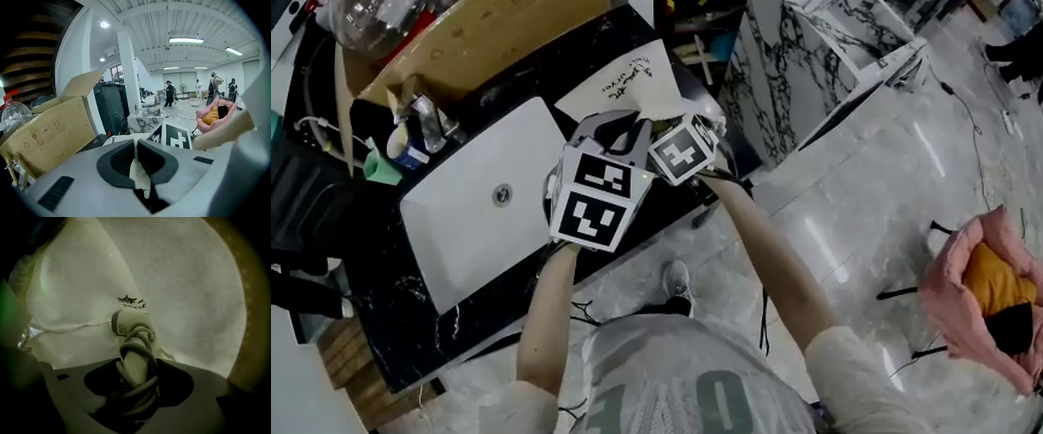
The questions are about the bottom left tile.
the surface at (94, 366) depth (from camera):
0.06 metres
